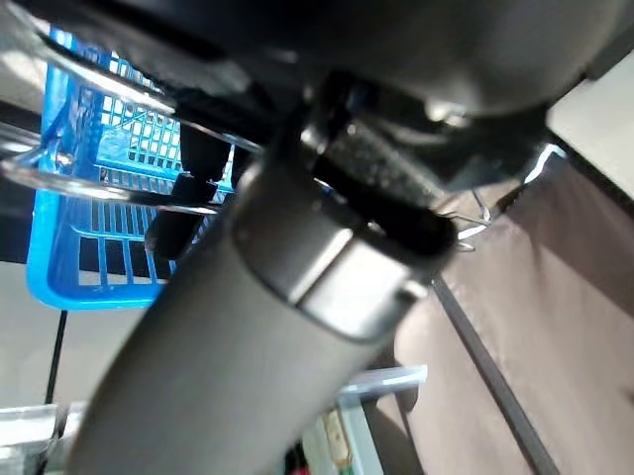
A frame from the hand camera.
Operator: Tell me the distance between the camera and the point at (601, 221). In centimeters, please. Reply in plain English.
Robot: Measured from the camera, the point at (601, 221) is 76 cm away.
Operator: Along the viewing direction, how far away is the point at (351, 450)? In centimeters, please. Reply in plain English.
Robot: The camera sees the point at (351, 450) at a depth of 80 cm.
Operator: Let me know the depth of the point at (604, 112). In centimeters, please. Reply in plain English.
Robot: The point at (604, 112) appears at a camera distance of 62 cm.
